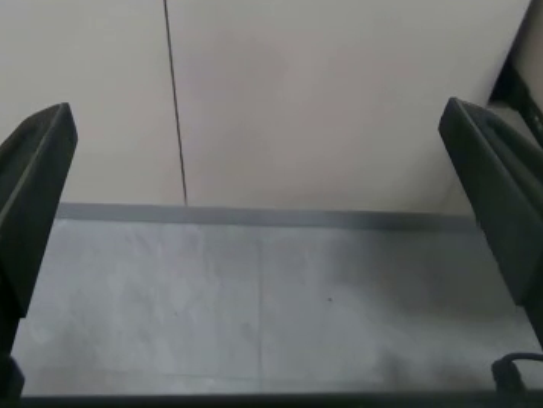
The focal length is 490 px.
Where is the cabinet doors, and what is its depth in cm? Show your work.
Location: (194, 26)
Edge pixels: (171, 33), (514, 33)
Span in pixels = 514 - 171 = 343 px
True span ~ 40.4 cm
Distance = focal length * true span / span in pixels = 490 * 40.4 / 343 = 57.7 cm
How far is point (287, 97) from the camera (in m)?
0.651
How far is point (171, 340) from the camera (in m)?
0.764
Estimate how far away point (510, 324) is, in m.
0.769
